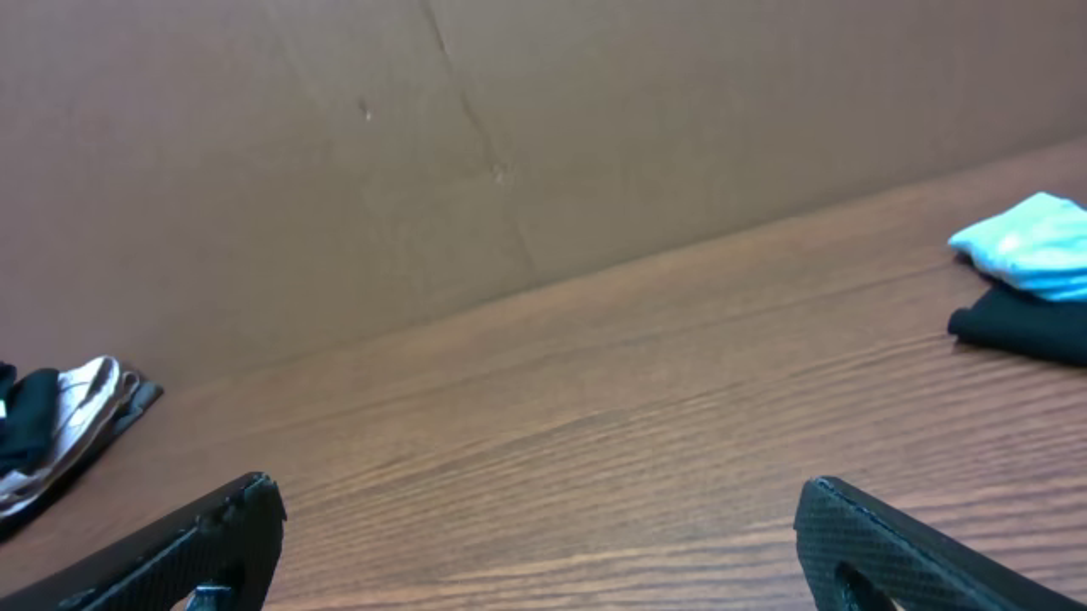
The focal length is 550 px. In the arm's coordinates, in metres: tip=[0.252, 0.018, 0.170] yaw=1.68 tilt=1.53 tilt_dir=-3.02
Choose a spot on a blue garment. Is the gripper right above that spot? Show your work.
Blue garment: pixel (1036, 238)
Where the gripper would land: below the image
Gap right in the image ≈ 0.293 m
Gap up in the image ≈ 0.273 m
Image right, in the arm's axes = (cos(yaw), sin(yaw)) = (cos(1.68), sin(1.68)) = (-0.109, 0.994)
Image up, in the arm's axes = (-sin(yaw), cos(yaw)) = (-0.994, -0.109)
Move = gap right * image right + gap up * image up = 0.293 * (-0.109, 0.994) + 0.273 * (-0.994, -0.109) = (-0.303, 0.261) m
Goal = tip + move = (0.252, 0.018) + (-0.303, 0.261) = (-0.051, 0.279) m
Length of the move = sqrt((-0.303)^2 + 0.261^2) = 0.400 m
Lined up (within 0.02 m)? 0.400 >= 0.02, so no
